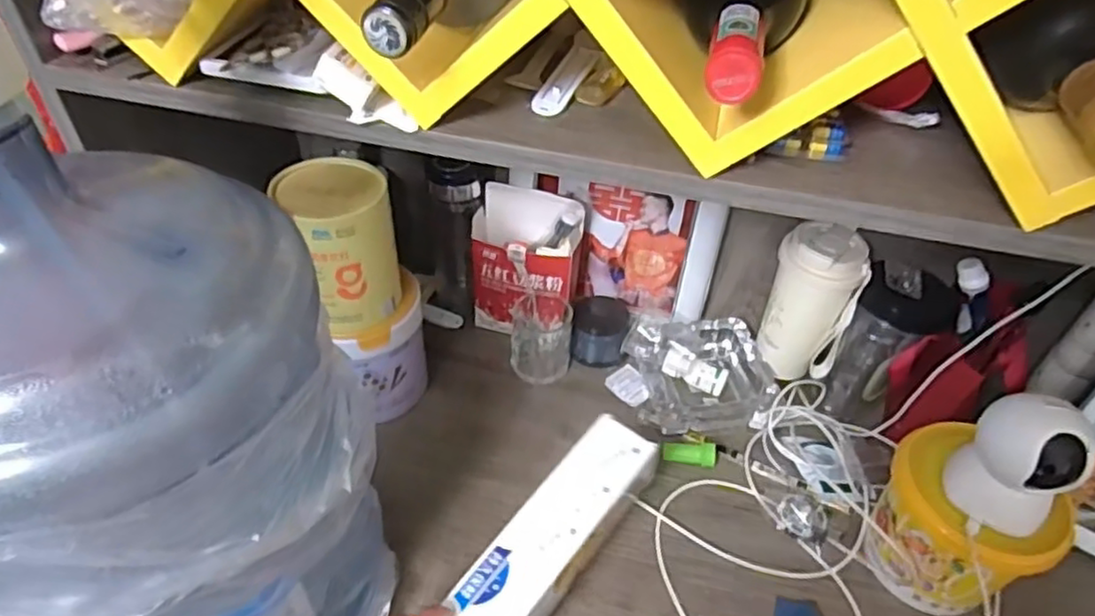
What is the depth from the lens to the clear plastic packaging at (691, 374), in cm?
78.4
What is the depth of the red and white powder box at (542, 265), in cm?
79.4
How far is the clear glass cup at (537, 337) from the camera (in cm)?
79.0
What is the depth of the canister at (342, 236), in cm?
62.4
